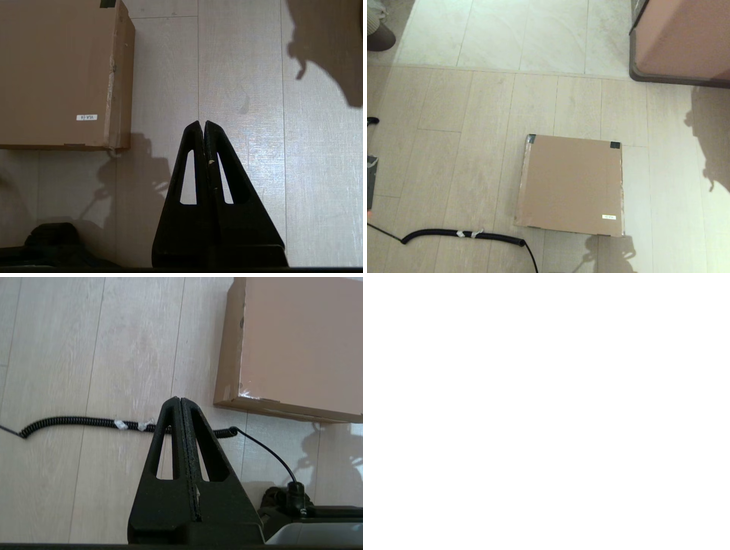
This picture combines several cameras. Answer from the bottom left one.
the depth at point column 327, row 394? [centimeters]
approximately 51.5 centimeters
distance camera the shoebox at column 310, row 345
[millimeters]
approximately 522 millimeters
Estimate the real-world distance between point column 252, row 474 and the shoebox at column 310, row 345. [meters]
approximately 0.323 meters
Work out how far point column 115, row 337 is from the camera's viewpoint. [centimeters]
approximately 59.5 centimeters
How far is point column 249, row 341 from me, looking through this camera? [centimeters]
approximately 50.1 centimeters
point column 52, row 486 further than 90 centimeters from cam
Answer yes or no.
no
